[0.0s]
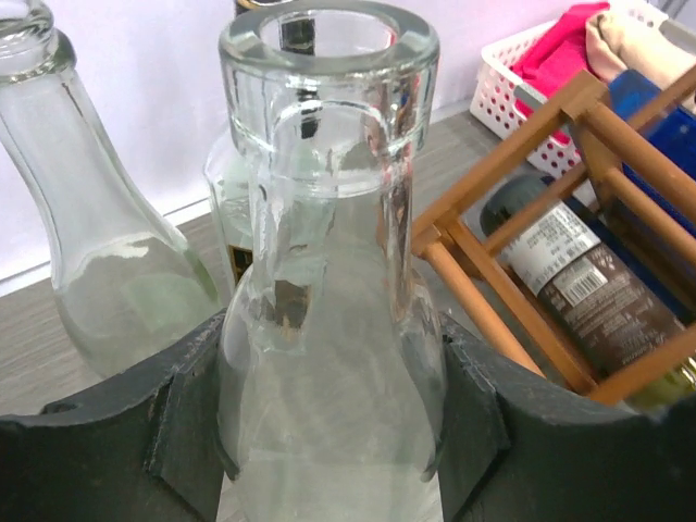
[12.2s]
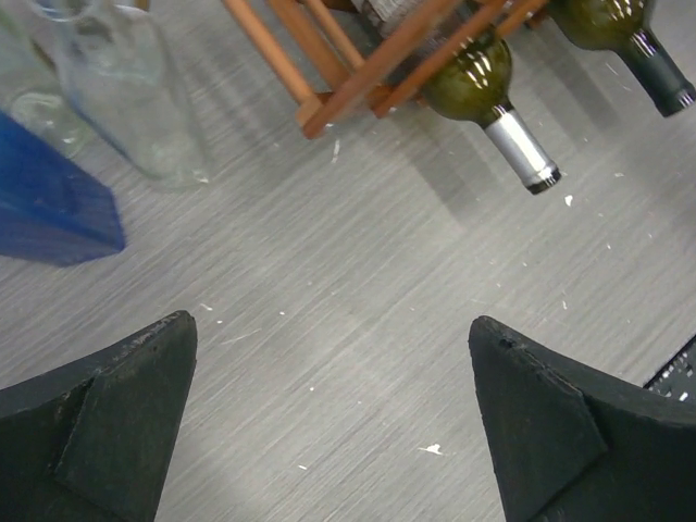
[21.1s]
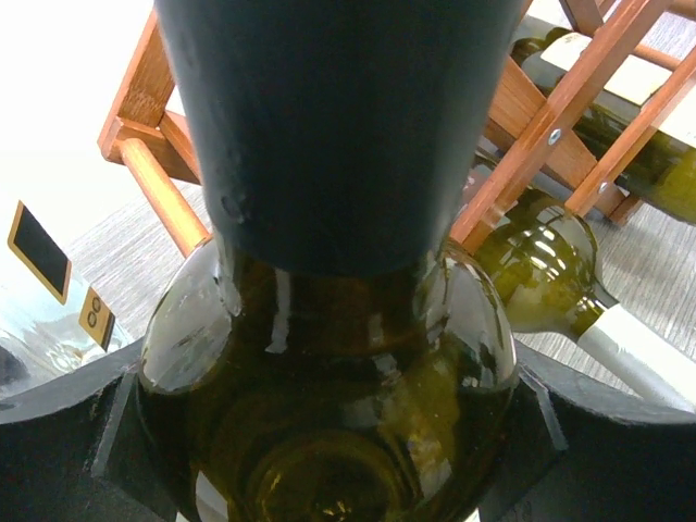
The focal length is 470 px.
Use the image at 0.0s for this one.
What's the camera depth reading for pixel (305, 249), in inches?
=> Depth: 3.6in.
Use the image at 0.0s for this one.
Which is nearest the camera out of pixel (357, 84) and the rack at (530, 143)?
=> Closer: pixel (357, 84)
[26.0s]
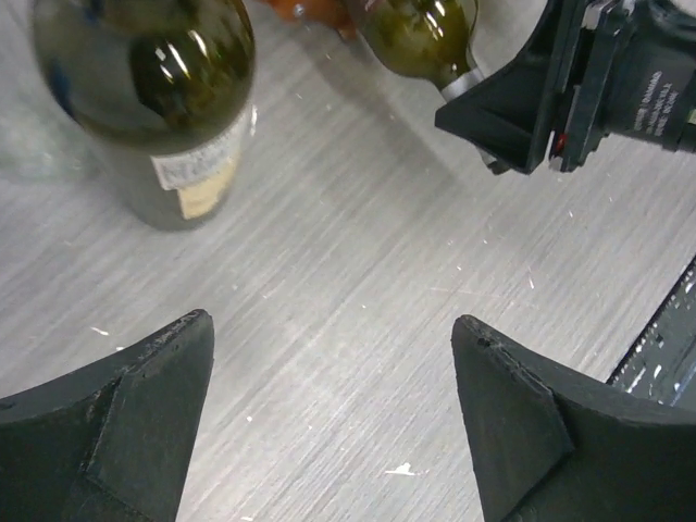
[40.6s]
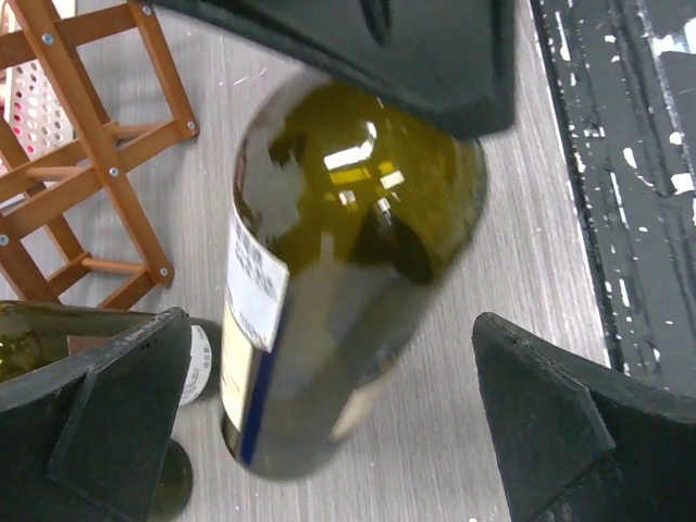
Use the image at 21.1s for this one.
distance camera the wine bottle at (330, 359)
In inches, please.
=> Roughly 3.0in.
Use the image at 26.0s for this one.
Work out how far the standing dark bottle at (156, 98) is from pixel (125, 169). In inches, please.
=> It comes to 2.0in.
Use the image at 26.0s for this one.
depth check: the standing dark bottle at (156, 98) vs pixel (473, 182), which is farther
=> I'd go with pixel (473, 182).
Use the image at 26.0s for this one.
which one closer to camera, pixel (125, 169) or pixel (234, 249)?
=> Pixel (125, 169) is in front.
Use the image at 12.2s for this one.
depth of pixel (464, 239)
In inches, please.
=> 18.1in or so.
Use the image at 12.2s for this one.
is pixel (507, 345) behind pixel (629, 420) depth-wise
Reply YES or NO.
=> YES
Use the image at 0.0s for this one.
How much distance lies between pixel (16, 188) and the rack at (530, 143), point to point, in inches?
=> Roughly 14.8in in a straight line.
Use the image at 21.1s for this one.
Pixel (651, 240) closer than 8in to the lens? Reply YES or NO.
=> NO
